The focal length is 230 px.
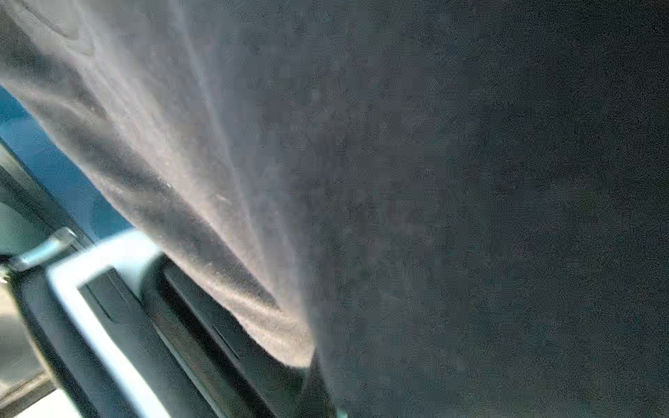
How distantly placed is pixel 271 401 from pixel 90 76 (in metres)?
0.209

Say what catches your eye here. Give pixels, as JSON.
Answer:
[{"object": "folded black garment", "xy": [470, 181]}]

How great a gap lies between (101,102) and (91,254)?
15.7 cm

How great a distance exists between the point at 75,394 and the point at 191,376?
0.064m

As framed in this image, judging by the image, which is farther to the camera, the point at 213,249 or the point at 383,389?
the point at 213,249

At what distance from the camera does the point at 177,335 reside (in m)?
0.175

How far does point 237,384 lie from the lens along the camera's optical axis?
17.3 centimetres

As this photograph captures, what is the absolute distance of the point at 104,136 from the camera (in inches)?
3.98

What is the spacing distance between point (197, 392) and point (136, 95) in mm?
180

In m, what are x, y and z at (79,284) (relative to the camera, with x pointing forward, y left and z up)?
(0.171, 0.188, -0.061)

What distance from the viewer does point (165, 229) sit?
0.104 metres

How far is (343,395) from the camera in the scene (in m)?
0.061

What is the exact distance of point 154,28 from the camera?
6.0 centimetres

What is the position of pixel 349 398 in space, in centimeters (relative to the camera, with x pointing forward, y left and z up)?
(6.1, -0.3, -5.0)

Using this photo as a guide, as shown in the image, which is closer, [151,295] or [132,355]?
[132,355]

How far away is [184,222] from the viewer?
4.00 inches

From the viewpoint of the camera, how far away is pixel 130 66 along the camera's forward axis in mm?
70

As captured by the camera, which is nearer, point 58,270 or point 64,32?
point 64,32
